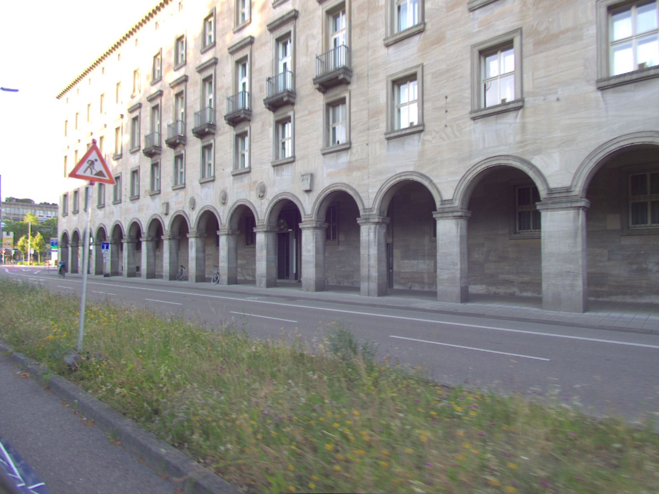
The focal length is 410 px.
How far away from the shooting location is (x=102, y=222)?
125 ft

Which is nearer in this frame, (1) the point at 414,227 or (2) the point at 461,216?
(2) the point at 461,216

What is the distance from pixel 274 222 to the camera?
22389 millimetres

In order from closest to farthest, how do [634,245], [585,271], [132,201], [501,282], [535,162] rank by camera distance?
[585,271], [535,162], [634,245], [501,282], [132,201]

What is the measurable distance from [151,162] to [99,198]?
11.2 metres

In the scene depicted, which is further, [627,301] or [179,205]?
[179,205]

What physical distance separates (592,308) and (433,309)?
189 inches

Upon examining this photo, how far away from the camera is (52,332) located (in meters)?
7.21

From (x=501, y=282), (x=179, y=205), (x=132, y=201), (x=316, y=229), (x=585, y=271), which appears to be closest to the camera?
(x=585, y=271)

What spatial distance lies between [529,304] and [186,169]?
22.6 meters

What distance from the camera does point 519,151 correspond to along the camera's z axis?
13.4 m

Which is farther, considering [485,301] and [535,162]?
[485,301]

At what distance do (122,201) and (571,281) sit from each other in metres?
34.0

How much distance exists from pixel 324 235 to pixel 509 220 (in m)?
8.29

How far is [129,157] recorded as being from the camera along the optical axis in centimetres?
3437

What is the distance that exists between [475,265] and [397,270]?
3.98m

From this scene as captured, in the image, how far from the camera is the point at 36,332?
6.70 meters

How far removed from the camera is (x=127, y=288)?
24590mm

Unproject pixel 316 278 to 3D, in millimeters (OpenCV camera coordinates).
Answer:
(-629, 1442, 19608)

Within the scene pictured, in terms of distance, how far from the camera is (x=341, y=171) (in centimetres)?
1853

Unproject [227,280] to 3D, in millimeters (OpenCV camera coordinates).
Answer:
(-6053, 1941, 24474)

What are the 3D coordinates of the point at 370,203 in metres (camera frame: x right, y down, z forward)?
(1.74, -1.81, 17.41)

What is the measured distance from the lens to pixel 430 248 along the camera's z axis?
19.4m
